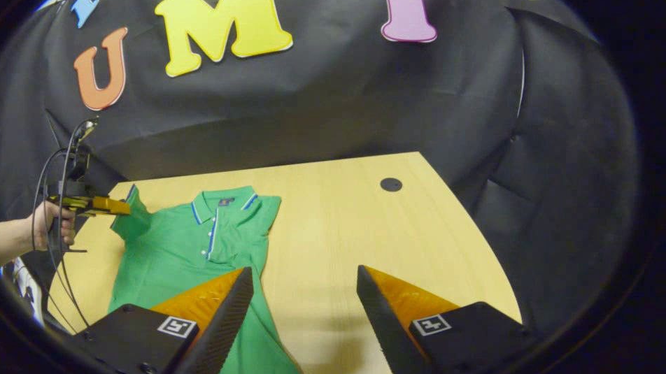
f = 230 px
Depth reading at the spot at pixel x=271, y=65?
Answer: about 43.8 centimeters
Depth reading at the spot at pixel x=289, y=143?
Answer: about 59.0 centimeters
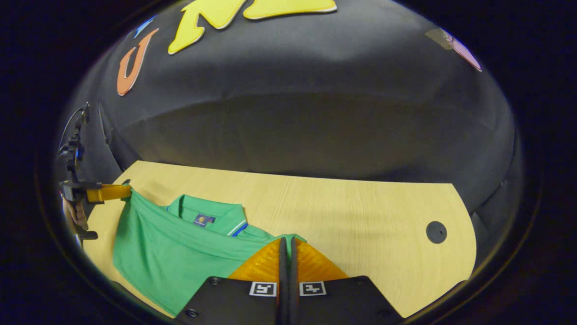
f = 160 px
Depth reading at the spot at pixel x=184, y=105?
Answer: about 25.6 centimeters
Depth reading at the spot at pixel x=230, y=152?
Answer: about 31.5 centimeters
